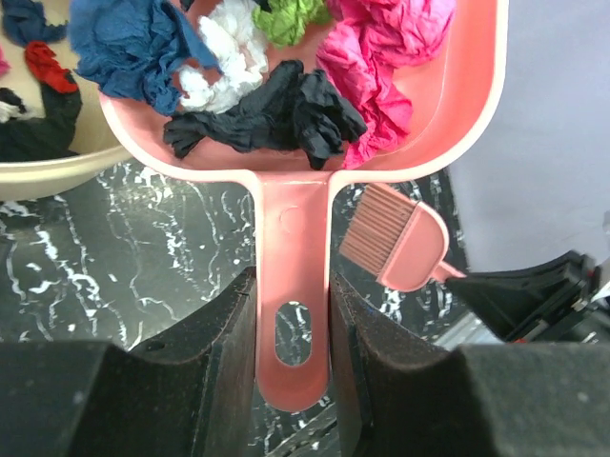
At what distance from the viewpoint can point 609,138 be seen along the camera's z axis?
0.566 metres

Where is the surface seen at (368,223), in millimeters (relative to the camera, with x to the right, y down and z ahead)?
(84, -10, 445)

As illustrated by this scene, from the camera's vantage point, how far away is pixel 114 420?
0.112 feet

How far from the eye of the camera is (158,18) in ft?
0.466

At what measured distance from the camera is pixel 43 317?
1.144ft

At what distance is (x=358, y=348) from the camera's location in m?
0.071

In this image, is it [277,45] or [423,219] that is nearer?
[277,45]

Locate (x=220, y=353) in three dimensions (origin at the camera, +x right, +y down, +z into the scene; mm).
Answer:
(-14, 22, 69)

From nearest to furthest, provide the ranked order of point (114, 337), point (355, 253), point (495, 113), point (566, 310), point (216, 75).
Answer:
1. point (216, 75)
2. point (566, 310)
3. point (114, 337)
4. point (355, 253)
5. point (495, 113)

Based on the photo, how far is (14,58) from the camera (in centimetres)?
33.4

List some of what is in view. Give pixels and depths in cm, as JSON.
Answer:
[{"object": "pink dustpan", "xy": [438, 105], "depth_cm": 15.0}]

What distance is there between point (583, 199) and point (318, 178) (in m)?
0.674

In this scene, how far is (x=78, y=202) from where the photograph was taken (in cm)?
36.9

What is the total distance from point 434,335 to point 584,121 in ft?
1.441

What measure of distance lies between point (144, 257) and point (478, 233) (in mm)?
650

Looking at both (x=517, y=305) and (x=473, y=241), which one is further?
(x=473, y=241)

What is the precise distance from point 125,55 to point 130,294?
0.309 meters

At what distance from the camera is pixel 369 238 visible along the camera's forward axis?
0.448 meters
